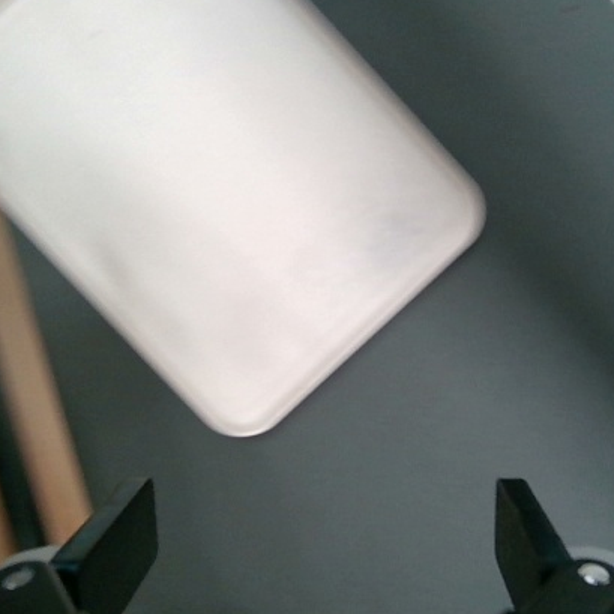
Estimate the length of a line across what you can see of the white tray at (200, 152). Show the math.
Actual size ≈ 28.2 cm
Edge pixels: (63, 270), (327, 25)
Size in pixels = √((327 − 63)² + (270 − 25)²) = 360 px
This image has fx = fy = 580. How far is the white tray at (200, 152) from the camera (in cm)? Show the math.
Distance from the camera = focal length × actual size ÷ size in pixels = 580 × 28.2 ÷ 360 = 45.4 cm
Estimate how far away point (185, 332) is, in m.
0.454
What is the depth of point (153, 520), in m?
0.142
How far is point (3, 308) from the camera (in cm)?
26.3
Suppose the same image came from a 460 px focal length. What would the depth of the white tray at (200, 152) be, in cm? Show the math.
Distance from the camera = focal length × actual size ÷ size in pixels = 460 × 28.2 ÷ 360 = 36.0 cm
